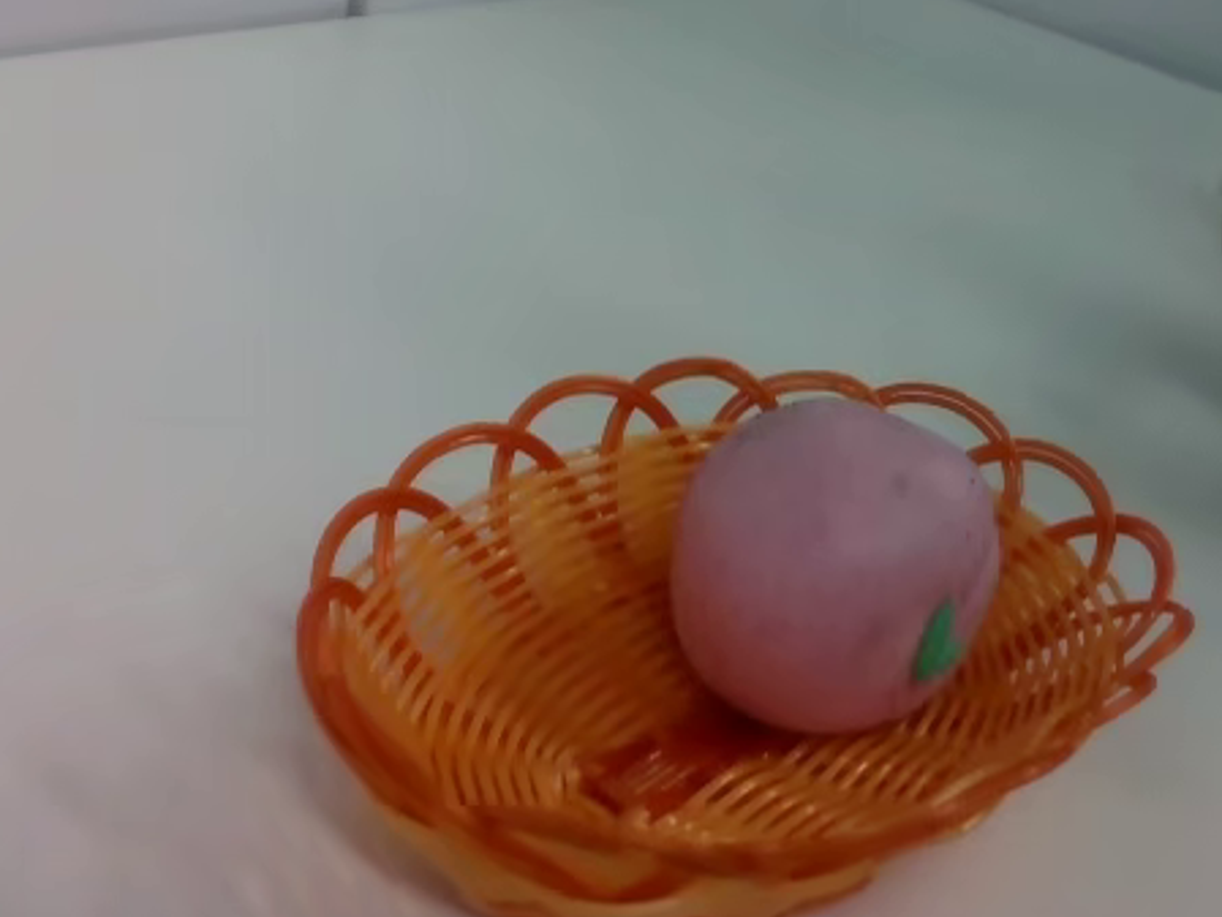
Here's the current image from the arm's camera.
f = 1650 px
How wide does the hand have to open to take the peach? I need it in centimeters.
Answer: 5.7 centimetres
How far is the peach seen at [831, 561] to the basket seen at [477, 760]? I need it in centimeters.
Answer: 6.7 centimetres
